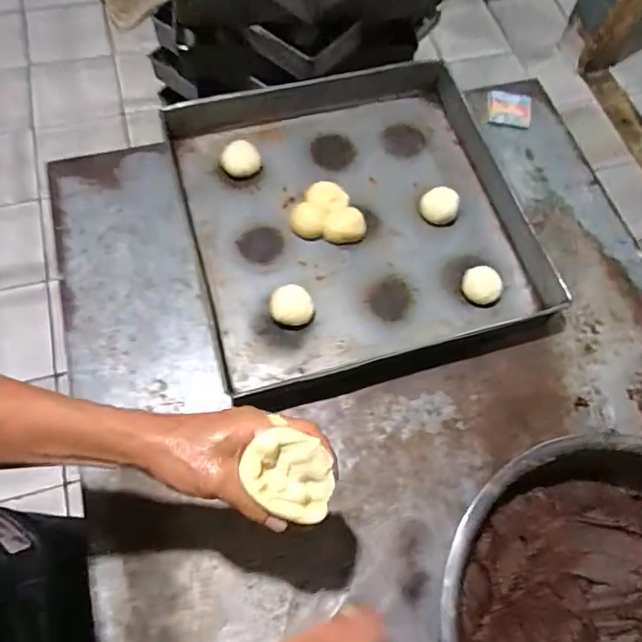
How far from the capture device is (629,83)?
194.4 centimetres

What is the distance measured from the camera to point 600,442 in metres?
0.501

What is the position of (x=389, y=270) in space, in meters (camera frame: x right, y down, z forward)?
(0.097, -0.072, 0.729)

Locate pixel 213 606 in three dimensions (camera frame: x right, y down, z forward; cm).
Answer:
(-11.7, 31.0, 54.4)

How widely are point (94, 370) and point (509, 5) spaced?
2.599 meters

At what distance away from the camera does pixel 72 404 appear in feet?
1.257

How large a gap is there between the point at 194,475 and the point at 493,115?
760 mm

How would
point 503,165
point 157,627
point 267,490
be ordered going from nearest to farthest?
point 267,490 → point 157,627 → point 503,165

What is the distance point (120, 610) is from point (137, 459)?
0.269 metres

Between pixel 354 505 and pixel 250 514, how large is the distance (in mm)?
246

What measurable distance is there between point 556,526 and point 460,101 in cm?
64.6

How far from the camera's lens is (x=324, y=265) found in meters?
0.728

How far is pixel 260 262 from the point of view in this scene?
0.724m

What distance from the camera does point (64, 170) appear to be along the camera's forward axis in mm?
764

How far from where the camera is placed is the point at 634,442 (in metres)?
0.498

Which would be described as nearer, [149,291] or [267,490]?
[267,490]

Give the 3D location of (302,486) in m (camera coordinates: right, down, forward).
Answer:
(-0.014, 0.126, 0.384)

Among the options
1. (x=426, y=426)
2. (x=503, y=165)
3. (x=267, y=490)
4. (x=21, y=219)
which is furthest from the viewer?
(x=21, y=219)

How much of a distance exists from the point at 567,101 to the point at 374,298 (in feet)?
5.784

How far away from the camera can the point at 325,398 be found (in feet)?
2.131

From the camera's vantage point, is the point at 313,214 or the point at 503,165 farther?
the point at 503,165

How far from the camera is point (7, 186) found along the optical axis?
5.839 feet

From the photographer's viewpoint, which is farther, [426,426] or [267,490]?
[426,426]
